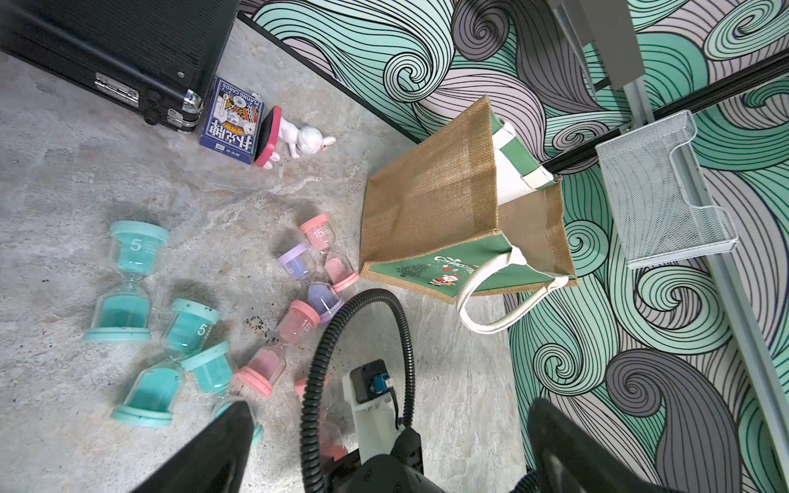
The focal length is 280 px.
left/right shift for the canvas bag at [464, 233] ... 8.9cm to the right
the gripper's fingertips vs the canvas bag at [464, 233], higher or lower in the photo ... lower
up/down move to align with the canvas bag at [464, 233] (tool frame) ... 4.1cm down
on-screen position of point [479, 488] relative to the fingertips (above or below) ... below
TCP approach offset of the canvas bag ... 23.8cm
